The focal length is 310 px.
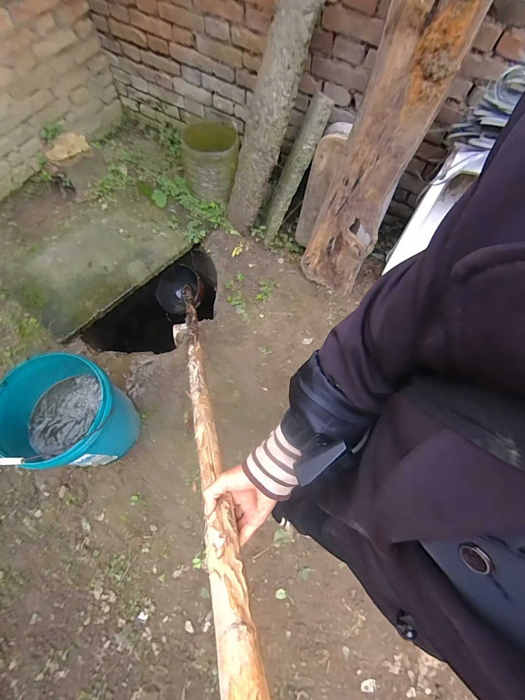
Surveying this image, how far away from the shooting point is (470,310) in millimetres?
142

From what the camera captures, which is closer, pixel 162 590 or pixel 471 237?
pixel 471 237

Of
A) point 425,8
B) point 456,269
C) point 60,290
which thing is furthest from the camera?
point 60,290

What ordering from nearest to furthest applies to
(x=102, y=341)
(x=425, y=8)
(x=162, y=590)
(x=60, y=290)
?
(x=425, y=8), (x=162, y=590), (x=60, y=290), (x=102, y=341)

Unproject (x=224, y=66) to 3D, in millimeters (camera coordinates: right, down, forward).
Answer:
(-145, -1082, 1187)

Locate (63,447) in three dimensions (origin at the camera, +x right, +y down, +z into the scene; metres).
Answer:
(-0.586, 0.285, 0.914)

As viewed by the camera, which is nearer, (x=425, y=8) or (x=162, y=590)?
(x=425, y=8)

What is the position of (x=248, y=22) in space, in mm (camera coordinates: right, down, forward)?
(-47, -1082, 1028)

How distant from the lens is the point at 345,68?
1034 millimetres

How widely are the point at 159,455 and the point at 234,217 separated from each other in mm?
1092

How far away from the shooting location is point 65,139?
133.1cm

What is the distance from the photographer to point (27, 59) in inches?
45.31

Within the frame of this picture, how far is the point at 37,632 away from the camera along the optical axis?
0.87 m

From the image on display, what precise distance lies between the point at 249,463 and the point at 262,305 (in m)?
1.01

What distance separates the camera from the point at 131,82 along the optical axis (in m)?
1.40

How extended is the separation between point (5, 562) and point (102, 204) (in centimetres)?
138.3

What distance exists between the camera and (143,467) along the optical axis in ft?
3.58

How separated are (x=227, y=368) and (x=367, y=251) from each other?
2.313 ft

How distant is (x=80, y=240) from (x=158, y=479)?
1.06m

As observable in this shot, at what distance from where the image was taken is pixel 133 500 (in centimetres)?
104.1

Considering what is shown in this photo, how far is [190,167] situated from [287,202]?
44.9 centimetres

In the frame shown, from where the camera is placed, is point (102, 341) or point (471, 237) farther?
point (102, 341)

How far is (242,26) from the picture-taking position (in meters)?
1.04
